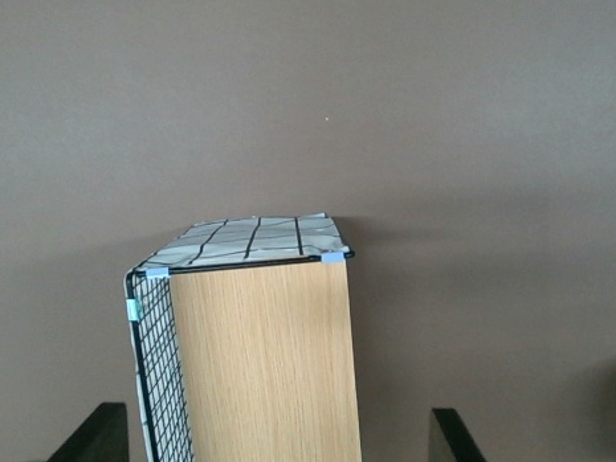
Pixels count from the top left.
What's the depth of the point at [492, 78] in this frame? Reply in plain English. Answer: The depth is 54.6 centimetres.
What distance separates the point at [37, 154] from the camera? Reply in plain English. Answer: Roughly 54.3 centimetres from the viewpoint.
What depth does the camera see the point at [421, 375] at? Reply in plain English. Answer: About 58.5 centimetres.
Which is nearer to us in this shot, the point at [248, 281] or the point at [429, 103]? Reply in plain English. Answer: Looks like the point at [248, 281].
